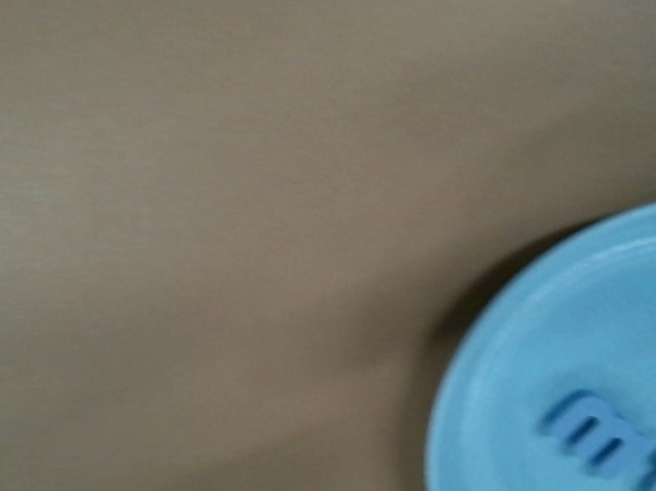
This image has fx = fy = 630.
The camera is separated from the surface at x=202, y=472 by 26.3 cm.
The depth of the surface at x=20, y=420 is 26.1 cm.
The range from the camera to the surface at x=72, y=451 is 26.3 cm.
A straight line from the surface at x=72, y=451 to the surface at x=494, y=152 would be 21.3 cm long.
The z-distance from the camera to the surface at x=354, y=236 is 24.4 cm.
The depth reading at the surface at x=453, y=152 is 23.8 cm.
